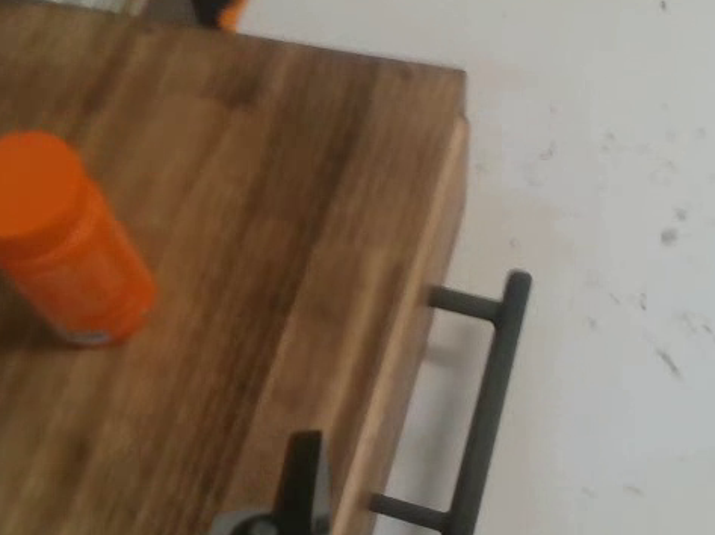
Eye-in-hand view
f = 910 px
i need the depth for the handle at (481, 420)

49.8 cm

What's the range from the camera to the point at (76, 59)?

54.8 cm

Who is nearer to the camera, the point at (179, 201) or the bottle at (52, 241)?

the bottle at (52, 241)

